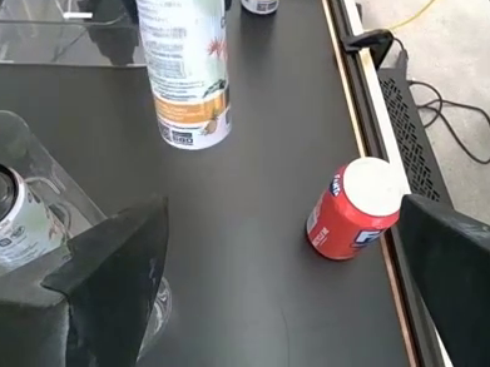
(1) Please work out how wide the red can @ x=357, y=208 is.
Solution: Width-wise, the red can @ x=357, y=208 comes in at 5.9 centimetres.
